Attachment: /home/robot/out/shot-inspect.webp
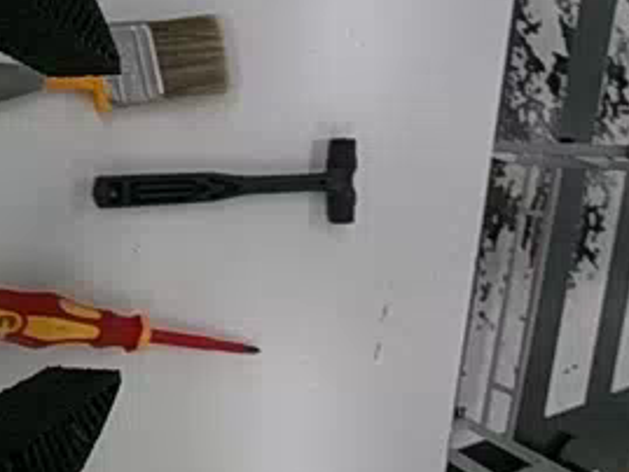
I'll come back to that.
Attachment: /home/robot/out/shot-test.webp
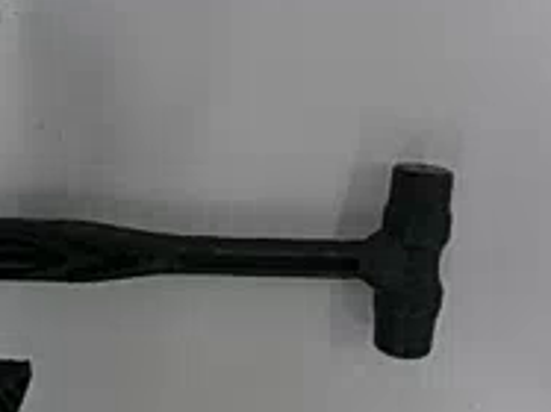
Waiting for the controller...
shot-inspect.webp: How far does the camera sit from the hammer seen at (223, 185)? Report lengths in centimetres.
35.3

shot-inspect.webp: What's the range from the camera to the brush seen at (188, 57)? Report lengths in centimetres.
32.2

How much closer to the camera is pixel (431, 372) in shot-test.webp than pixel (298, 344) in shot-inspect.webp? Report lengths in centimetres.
17.1

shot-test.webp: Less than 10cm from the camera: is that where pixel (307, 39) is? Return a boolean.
false

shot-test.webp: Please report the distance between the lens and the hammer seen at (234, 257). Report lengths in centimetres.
22.3

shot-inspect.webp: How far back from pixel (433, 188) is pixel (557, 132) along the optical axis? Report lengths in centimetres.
153.4

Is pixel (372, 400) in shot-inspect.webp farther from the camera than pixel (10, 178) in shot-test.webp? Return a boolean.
true

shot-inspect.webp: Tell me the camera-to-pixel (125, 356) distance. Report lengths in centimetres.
34.5

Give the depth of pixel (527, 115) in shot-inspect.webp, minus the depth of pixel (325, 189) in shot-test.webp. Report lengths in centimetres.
165.3

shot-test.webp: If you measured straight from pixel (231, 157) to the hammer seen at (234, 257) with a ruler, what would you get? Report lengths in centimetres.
3.6

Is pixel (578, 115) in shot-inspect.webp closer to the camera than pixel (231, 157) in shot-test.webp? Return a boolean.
false

